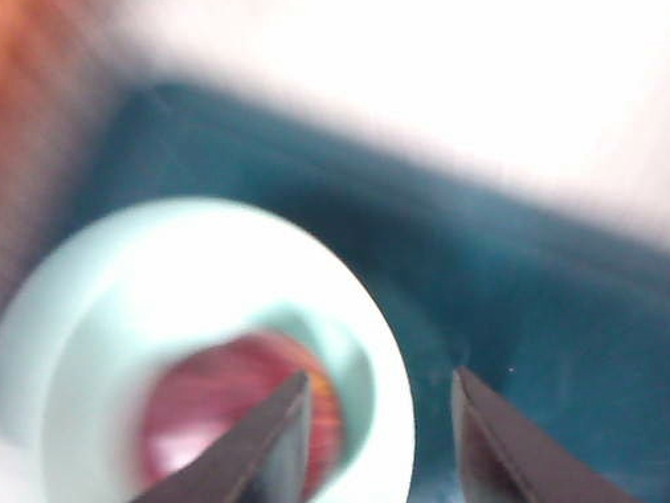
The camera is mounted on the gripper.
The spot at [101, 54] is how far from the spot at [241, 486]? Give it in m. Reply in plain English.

I'd say 0.228m.

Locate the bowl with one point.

[90, 330]

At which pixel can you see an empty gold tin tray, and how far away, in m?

No empty gold tin tray in view, so I can't say.

